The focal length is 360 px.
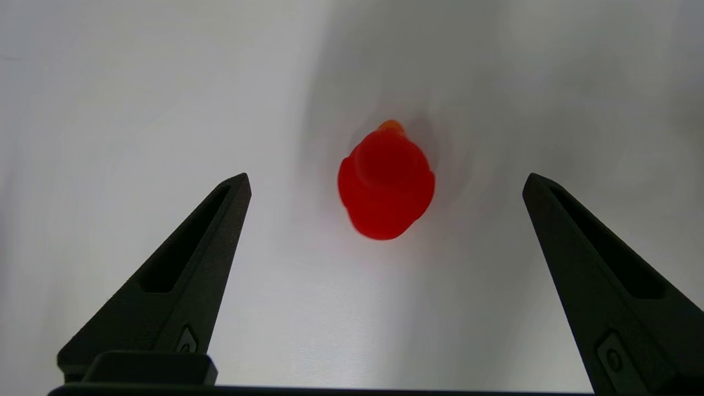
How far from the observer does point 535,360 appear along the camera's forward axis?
18.6 cm

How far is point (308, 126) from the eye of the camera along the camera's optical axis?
0.21 meters

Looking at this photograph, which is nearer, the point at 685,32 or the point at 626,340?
the point at 626,340

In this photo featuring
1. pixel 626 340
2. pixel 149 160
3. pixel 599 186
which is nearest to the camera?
pixel 626 340

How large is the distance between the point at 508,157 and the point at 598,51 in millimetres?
77

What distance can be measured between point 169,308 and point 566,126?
207 mm

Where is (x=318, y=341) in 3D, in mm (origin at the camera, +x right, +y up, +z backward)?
(-20, -80, -202)

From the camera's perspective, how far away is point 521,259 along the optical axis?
0.19m

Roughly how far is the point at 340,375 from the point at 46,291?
7.76 inches

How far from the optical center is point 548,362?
0.18 metres

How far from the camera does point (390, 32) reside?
21.2 cm

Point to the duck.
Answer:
(386, 186)

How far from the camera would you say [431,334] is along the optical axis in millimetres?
194

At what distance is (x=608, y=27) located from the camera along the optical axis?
7.72 inches

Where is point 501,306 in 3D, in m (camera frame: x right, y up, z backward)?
(0.080, -0.057, -0.191)

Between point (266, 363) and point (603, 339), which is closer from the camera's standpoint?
point (603, 339)

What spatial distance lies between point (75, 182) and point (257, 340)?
0.525 ft

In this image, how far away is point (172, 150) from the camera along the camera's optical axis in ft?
0.74
